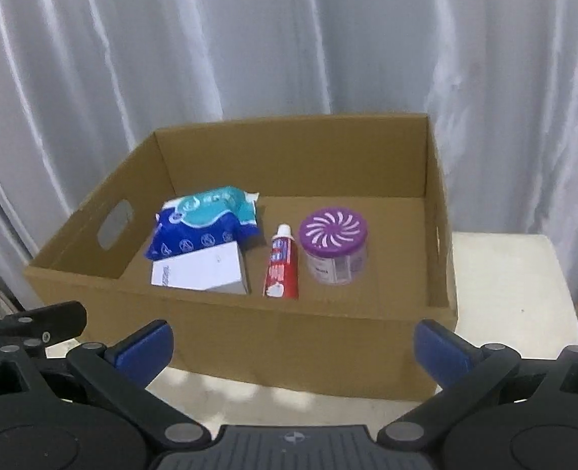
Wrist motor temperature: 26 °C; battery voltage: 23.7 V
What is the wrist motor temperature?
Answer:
26 °C
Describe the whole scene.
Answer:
An open brown box sits on a white surface in front of a pale grey curtain. Several small packaged items are inside it, mostly toward the left and middle. A black gripper with blue pads is in the foreground.
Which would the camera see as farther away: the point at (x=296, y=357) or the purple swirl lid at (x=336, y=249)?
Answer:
The purple swirl lid at (x=336, y=249)
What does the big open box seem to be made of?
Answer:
Brown cardboard
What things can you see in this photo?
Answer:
I can see an open box holding a blue package, a white box, a red tube with a white cap and a round container with a purple lid, along with a white surface, a pale curtain and a black gripper.
